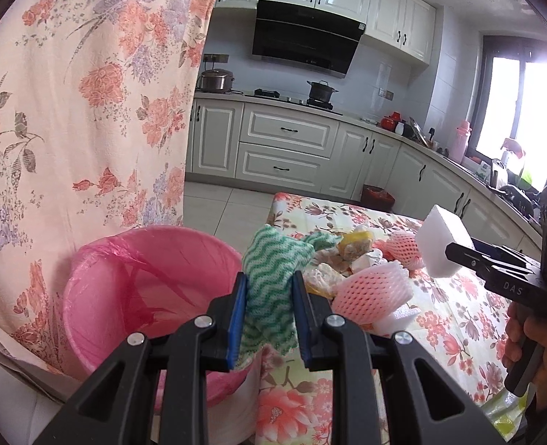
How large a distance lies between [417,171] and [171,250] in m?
1.68

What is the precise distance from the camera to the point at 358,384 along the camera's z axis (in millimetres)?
47

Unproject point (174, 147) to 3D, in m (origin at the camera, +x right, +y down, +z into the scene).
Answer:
(-0.262, -0.201, 0.537)

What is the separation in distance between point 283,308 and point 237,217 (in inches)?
58.36

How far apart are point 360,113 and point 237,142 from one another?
1284 millimetres

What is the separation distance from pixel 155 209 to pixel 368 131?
65.57 inches

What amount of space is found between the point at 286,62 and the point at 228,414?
2.33m

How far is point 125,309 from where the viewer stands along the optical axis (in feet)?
0.97

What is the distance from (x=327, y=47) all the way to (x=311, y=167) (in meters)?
1.13

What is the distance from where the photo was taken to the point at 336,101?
6.286 ft

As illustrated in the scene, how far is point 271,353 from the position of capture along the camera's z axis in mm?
250

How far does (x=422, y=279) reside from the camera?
0.41 metres

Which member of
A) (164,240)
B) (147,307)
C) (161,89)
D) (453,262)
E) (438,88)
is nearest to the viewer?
(453,262)

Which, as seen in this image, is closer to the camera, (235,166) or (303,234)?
(303,234)

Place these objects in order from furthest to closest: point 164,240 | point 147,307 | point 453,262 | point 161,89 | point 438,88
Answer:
point 438,88 > point 161,89 > point 147,307 > point 164,240 > point 453,262

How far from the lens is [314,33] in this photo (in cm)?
139.6

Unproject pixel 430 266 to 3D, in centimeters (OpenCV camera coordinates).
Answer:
(17.8, 4.9, 20.6)

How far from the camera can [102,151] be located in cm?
25.7

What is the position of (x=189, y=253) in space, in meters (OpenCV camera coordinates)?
(-0.126, 0.047, 0.321)

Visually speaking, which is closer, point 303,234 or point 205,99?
point 303,234

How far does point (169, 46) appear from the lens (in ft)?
1.10

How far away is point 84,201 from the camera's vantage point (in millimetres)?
247

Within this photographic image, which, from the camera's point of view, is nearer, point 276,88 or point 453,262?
point 453,262
